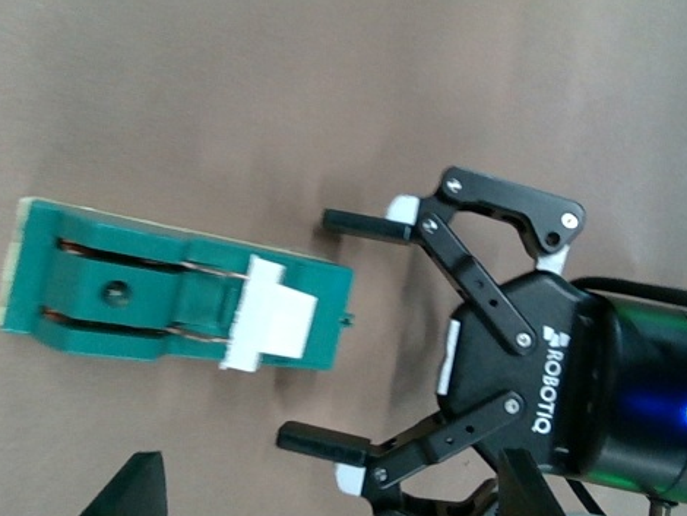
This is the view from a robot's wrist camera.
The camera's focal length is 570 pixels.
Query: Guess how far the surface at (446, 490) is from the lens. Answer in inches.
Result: roughly 12.2 in
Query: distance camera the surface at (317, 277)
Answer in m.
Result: roughly 0.221 m
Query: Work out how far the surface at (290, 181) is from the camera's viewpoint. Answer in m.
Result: roughly 0.246 m
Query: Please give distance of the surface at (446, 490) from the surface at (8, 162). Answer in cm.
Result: roughly 26.0 cm
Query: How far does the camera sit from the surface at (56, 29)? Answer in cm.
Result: roughly 20.1 cm
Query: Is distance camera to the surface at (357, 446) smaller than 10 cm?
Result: no
